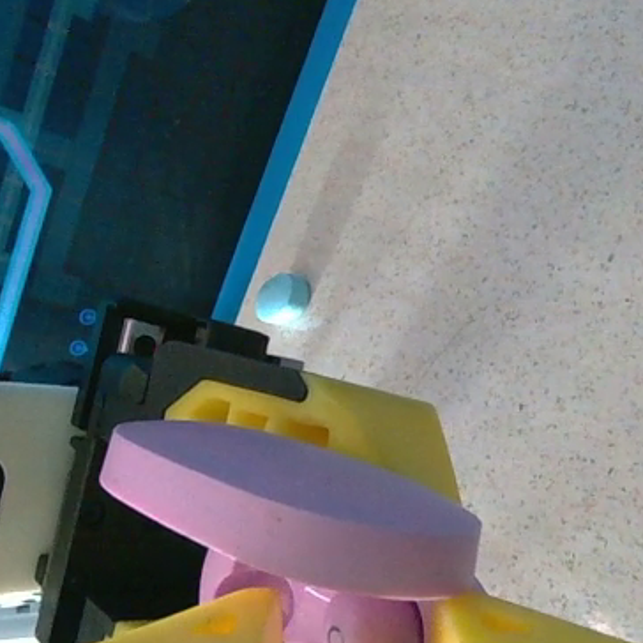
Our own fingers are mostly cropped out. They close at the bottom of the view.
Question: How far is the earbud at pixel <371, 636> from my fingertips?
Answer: 7 millimeters

